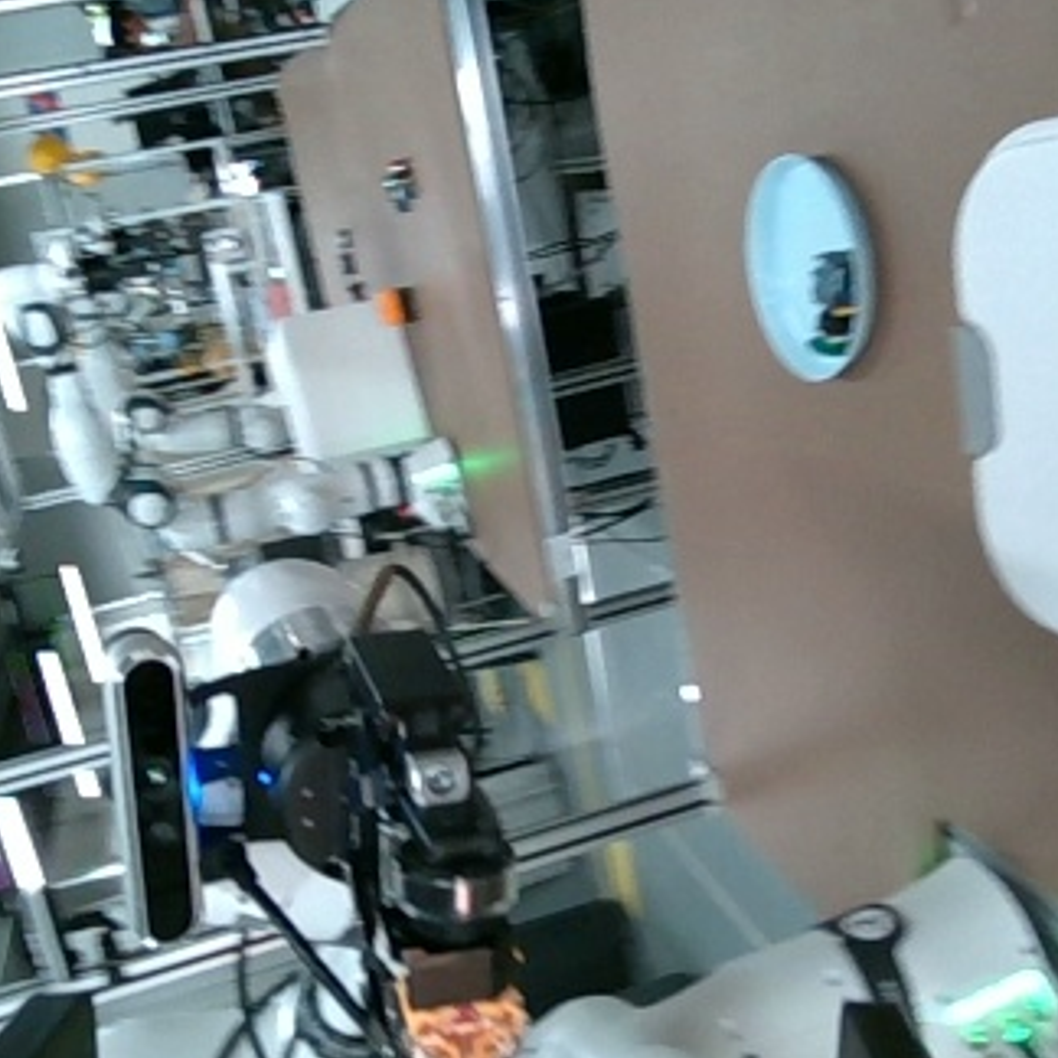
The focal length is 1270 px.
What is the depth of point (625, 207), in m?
1.442
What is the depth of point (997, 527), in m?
0.632
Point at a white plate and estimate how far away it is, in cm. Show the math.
Location: (804, 223)
Opposite edges: (809, 158), (809, 380)
Apparent size = 380 − 158 = 222 px
True size ≈ 18.4 cm
Distance = focal length × true size / apparent size = 1270 × 18.4 / 222 = 105.3 cm
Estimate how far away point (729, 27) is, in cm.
109.4
